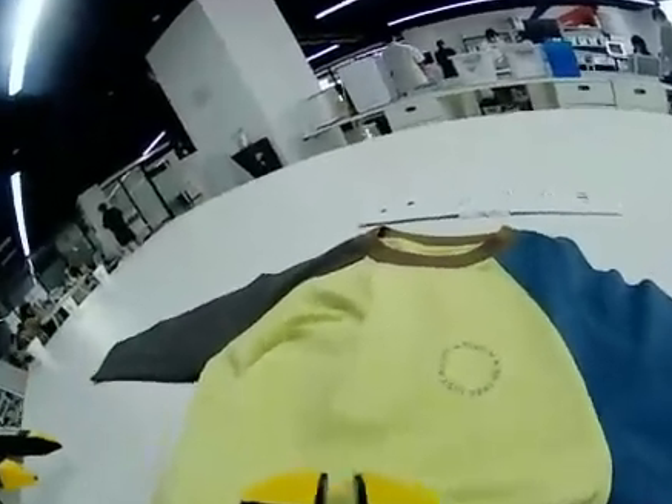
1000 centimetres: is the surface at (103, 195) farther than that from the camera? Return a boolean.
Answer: false
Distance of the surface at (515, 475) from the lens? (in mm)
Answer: roughly 91 millimetres
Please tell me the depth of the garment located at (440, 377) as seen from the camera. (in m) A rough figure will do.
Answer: roughly 0.15 metres
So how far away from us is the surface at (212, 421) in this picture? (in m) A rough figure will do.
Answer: roughly 0.18 metres
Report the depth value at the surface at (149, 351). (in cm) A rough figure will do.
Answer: roughly 35 centimetres
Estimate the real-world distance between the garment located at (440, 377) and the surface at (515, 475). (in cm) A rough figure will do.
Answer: roughly 7 centimetres
